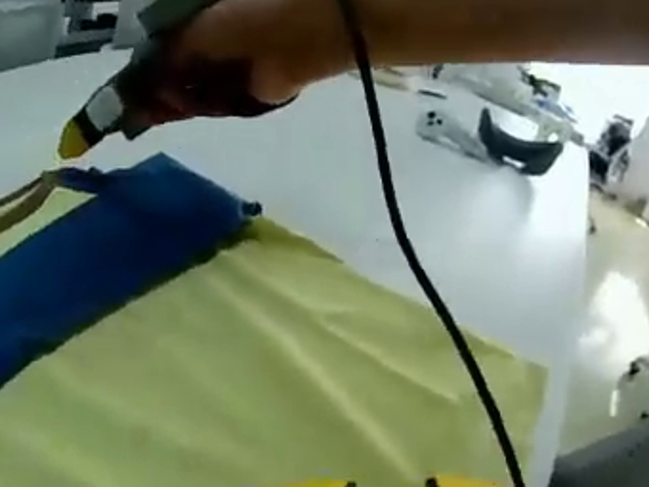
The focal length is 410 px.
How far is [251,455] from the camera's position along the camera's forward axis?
0.16 m

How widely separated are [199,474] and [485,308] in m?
0.24

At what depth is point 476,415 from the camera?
0.20 m

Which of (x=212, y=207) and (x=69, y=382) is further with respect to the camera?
(x=212, y=207)

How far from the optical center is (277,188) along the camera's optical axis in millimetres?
379

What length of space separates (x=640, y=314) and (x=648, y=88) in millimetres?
3385

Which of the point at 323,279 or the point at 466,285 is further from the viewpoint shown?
the point at 466,285

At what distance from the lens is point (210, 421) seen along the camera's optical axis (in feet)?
0.55

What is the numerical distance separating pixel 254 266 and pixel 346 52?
0.499 feet

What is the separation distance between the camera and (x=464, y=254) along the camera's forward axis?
1.161 ft

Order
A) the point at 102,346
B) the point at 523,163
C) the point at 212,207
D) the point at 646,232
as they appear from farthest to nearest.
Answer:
the point at 646,232, the point at 523,163, the point at 212,207, the point at 102,346

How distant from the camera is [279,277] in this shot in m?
0.26

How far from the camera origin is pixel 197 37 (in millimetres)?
183

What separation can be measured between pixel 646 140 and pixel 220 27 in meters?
5.37

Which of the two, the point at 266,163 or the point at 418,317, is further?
the point at 266,163

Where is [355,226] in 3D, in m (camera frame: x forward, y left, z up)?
(0.351, -0.027, 0.015)

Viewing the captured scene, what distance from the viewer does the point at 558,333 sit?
283mm

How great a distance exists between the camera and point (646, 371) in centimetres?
151.4

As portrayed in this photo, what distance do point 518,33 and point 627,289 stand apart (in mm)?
3046

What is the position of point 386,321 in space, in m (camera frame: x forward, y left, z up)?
(0.252, -0.039, -0.050)

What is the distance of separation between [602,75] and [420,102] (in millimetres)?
4469

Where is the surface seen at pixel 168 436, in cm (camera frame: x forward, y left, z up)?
(15.4, 7.1, -8.1)

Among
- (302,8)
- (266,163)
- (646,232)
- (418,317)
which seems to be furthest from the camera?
(646,232)
